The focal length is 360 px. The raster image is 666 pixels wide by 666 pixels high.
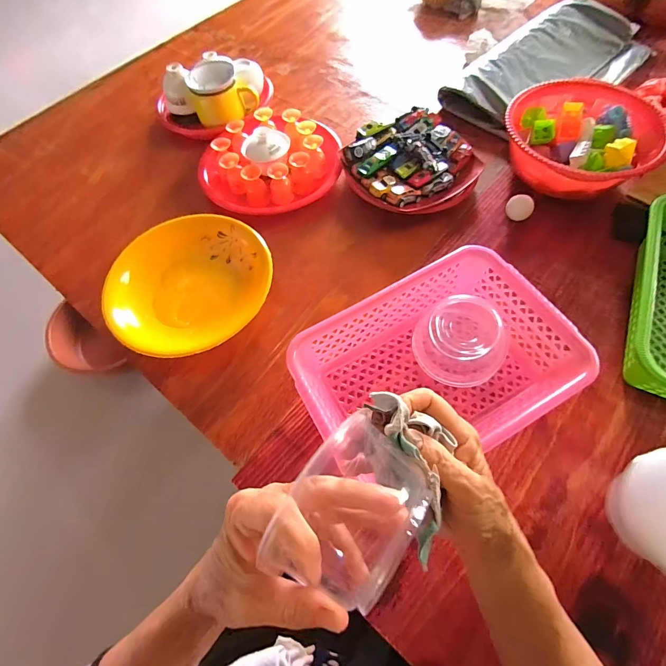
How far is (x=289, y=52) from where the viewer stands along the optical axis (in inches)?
34.33

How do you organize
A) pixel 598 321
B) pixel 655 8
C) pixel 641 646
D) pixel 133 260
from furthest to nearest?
pixel 655 8, pixel 133 260, pixel 598 321, pixel 641 646

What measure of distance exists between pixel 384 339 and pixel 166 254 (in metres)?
0.37

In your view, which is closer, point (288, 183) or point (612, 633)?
point (612, 633)

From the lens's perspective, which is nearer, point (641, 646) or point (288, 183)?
point (641, 646)

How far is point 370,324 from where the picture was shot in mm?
471

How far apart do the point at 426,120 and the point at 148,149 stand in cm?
56.0

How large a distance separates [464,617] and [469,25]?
1218mm

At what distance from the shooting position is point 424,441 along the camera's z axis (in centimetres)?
23.8

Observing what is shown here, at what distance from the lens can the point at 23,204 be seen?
0.66m

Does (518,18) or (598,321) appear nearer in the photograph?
(598,321)

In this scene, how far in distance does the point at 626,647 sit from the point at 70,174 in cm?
107.1

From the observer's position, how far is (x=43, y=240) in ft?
2.07

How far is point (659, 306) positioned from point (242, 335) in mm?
581

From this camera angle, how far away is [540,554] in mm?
372

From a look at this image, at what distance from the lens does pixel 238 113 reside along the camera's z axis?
2.323 feet

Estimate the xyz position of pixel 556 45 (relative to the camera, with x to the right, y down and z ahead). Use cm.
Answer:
(46.8, -60.2, 74.4)

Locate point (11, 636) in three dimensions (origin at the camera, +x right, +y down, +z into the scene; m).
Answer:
(-1.359, 1.281, 1.503)

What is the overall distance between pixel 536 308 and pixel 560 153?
0.31m

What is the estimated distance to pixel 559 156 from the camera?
22.32 inches

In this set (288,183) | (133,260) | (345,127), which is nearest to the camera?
(133,260)

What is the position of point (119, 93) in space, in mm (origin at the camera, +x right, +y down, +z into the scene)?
(-485, -542, 806)

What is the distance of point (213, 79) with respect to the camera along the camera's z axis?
676mm
